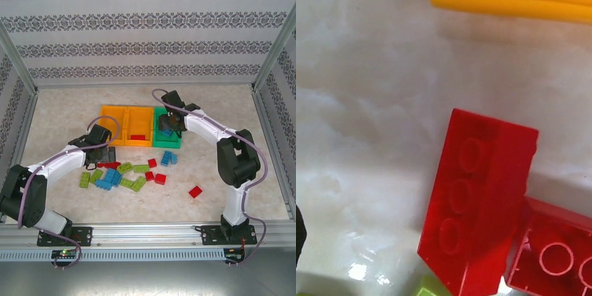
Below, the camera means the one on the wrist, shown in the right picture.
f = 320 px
The lateral offset of the red oblong brick seen at (x=477, y=192) from the gripper fingertips is 0.9 centimetres to the right.
Measured along the approach axis, the fingertips are short of the red oblong brick seen at (x=477, y=192) by 1.7 centimetres.
